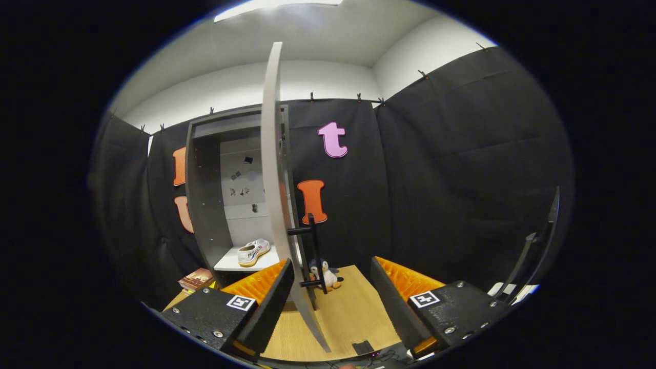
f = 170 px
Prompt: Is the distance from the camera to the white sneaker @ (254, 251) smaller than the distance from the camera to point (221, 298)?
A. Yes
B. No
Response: B

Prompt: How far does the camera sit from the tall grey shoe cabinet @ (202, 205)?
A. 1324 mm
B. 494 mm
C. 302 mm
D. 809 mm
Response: B

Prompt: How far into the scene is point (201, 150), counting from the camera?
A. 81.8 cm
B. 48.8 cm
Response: B

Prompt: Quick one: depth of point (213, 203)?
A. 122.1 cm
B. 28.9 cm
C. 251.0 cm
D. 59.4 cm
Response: D

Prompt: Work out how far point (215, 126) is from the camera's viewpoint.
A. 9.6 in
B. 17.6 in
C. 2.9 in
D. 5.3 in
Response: B

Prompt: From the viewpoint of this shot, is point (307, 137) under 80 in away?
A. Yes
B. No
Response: A

